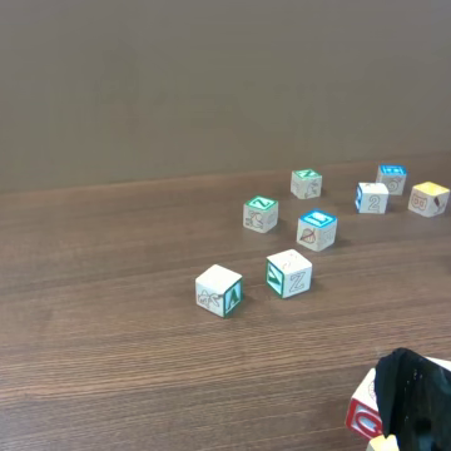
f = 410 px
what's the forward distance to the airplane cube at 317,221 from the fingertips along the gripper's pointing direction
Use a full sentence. The axial distance from the jaws to the airplane cube at 317,221 is 317 millimetres.
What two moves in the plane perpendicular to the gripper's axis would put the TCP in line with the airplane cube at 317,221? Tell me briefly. You'd move 132 millimetres right and 112 millimetres down.
